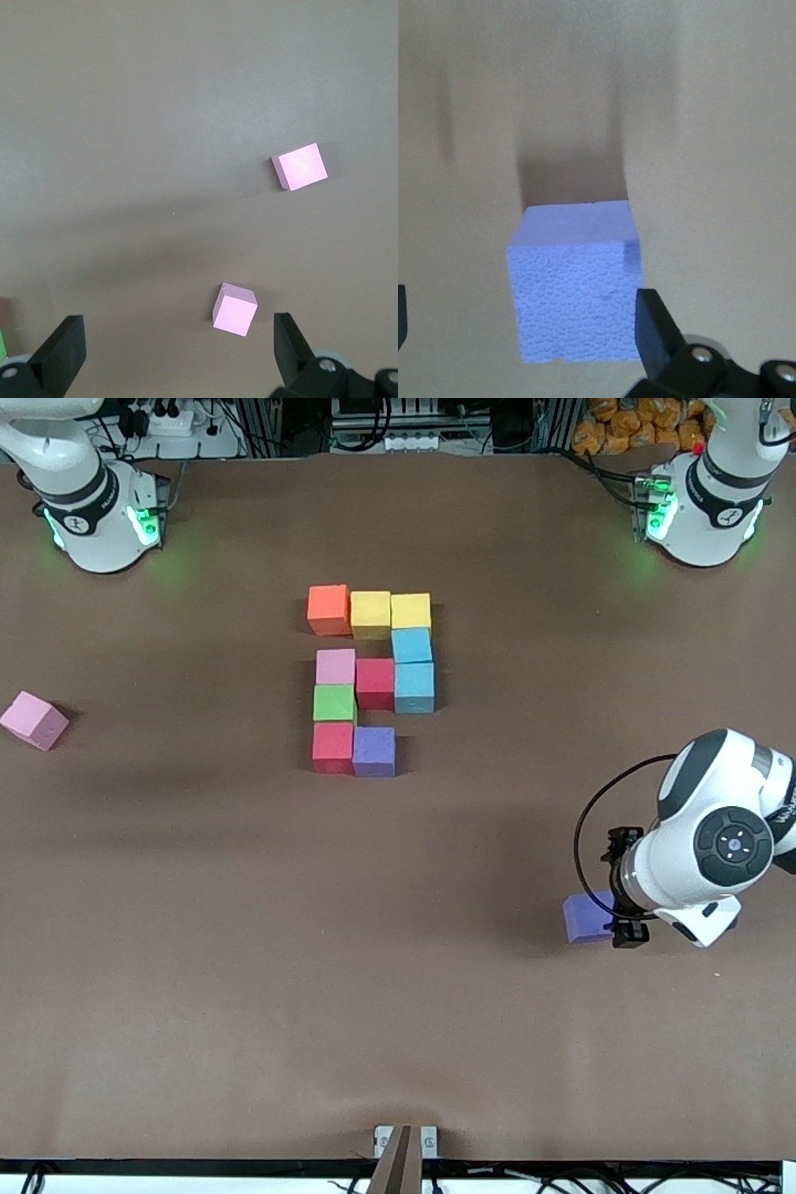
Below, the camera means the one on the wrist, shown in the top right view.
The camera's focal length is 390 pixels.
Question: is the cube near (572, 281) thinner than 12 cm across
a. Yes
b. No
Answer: a. Yes

